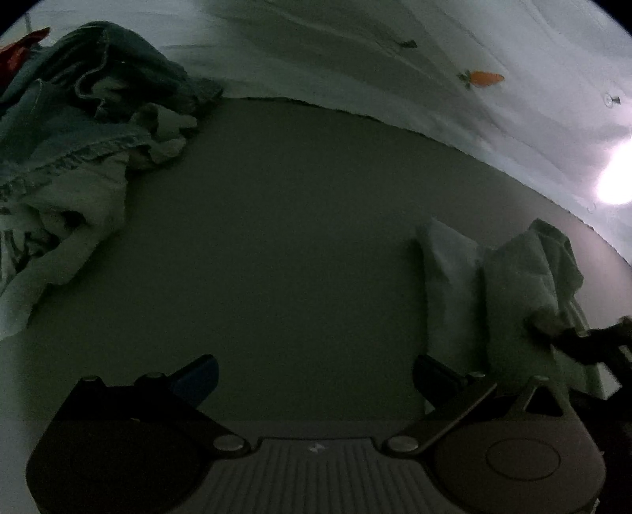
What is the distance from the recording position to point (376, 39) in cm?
27.9

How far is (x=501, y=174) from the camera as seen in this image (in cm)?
42.1

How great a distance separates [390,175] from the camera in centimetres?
33.5

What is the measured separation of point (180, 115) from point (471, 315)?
0.392 metres

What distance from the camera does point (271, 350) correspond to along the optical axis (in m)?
0.201

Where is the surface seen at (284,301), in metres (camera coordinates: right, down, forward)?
(-0.025, 0.010, 0.222)

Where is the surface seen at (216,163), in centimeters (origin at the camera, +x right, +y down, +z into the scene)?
(-11.3, -13.9, 29.6)

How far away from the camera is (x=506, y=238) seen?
321mm

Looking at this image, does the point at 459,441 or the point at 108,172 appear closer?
the point at 459,441

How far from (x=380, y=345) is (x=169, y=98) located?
36.2 centimetres

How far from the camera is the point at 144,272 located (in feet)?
0.698

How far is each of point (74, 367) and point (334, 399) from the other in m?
0.198

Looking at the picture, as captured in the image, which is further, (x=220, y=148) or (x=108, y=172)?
(x=220, y=148)

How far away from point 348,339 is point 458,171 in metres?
0.328

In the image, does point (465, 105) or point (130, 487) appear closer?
point (130, 487)

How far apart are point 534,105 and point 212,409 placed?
55.0 cm

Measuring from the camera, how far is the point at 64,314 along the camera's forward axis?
0.585 feet

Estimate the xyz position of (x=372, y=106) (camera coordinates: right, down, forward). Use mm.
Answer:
(84, -277, 383)

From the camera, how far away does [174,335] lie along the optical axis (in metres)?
0.193

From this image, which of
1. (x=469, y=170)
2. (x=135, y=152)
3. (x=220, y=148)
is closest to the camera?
(x=135, y=152)

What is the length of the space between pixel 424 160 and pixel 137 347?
40.9cm

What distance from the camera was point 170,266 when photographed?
220mm

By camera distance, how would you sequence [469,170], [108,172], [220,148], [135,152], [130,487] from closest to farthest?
1. [130,487]
2. [108,172]
3. [135,152]
4. [220,148]
5. [469,170]
